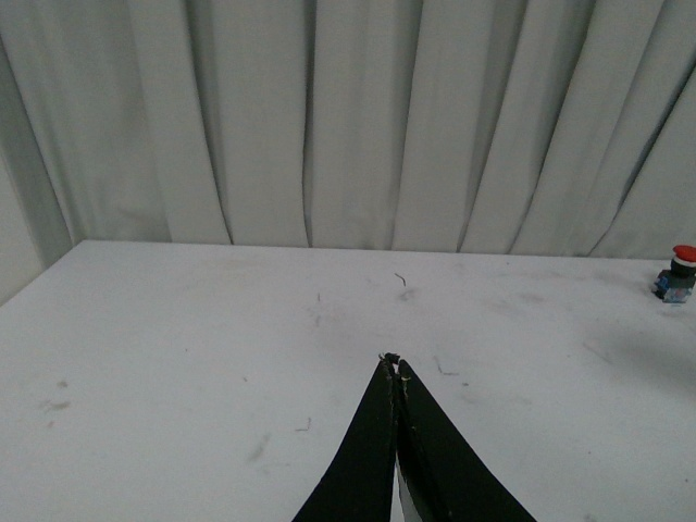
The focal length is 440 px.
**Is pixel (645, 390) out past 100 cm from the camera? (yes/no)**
No

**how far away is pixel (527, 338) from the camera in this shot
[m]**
Approximately 0.525 m

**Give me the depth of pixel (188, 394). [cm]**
Approximately 43.0 cm

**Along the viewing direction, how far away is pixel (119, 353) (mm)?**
Approximately 479 mm

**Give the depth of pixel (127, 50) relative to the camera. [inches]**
Approximately 20.9 in

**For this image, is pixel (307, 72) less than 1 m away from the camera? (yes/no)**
Yes

